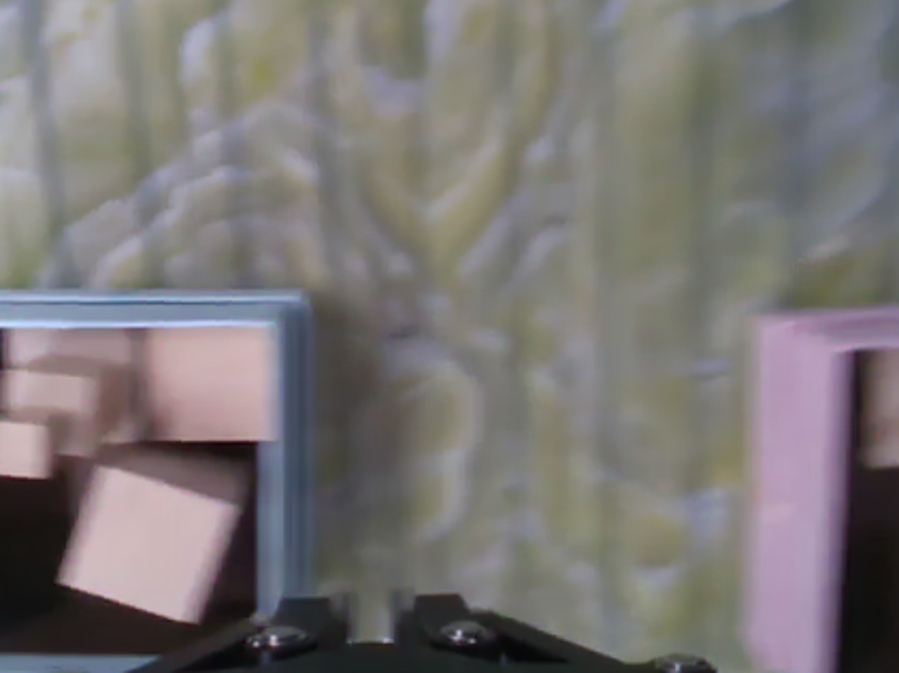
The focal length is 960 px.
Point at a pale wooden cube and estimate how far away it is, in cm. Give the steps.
Location: (165, 499)
Opposite edges: (130, 606), (179, 454)
Span in pixels = sqrt((179 - 130)**2 + (606 - 454)**2) = 160 px
Actual span ~ 6.5 cm
Distance from the camera = focal length * actual span / span in pixels = 960 * 6.5 / 160 = 39.0 cm
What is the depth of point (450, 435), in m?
0.454
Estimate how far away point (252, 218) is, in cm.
43.8
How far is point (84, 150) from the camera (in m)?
0.434
